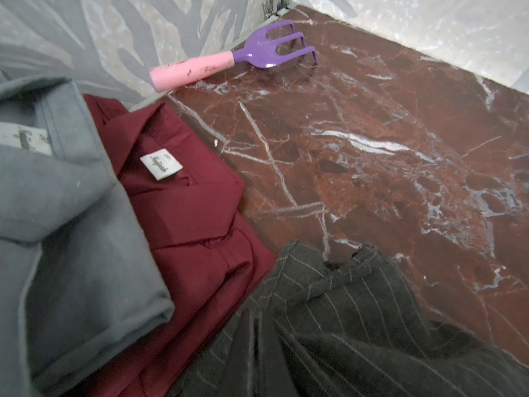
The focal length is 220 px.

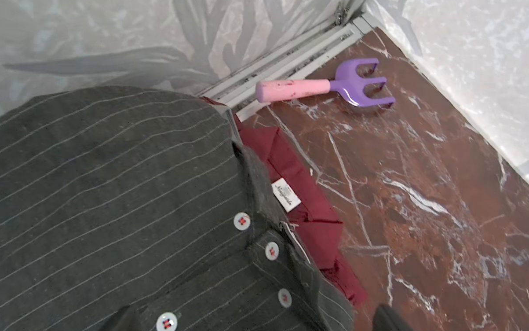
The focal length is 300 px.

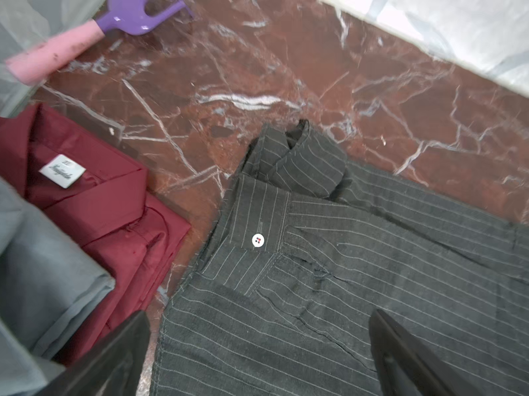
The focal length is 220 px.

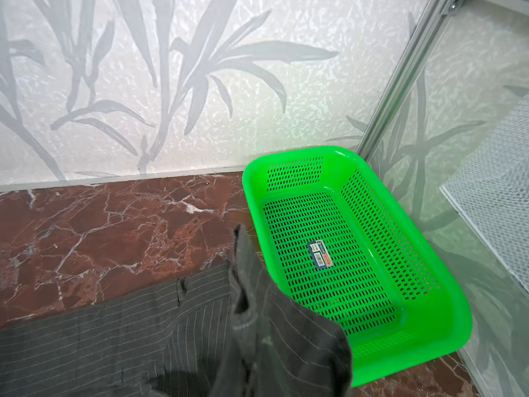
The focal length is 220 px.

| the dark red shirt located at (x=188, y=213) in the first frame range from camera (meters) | 0.169 |
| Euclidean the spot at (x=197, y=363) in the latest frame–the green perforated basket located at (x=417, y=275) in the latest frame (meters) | 0.371 |
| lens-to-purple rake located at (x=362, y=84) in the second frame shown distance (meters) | 0.414 |
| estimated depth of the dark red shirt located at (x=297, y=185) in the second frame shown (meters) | 0.330 |
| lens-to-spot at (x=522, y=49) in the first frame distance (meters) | 0.282 |
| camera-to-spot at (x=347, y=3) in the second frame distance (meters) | 0.526 |
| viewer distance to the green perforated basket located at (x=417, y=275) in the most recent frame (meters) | 0.396 |
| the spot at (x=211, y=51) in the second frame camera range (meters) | 0.355 |
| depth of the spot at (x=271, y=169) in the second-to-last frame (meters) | 0.232 |
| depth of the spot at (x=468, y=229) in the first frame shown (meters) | 0.194 |
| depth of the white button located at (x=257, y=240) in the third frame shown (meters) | 0.212 |
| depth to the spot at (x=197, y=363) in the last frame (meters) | 0.298 |
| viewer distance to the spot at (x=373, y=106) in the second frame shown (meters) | 0.438 |
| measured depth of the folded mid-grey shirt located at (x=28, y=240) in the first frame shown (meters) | 0.097 |
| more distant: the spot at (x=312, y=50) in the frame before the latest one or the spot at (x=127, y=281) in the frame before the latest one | spot at (x=312, y=50) in the frame before the latest one |
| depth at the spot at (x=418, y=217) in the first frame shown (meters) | 0.199 |
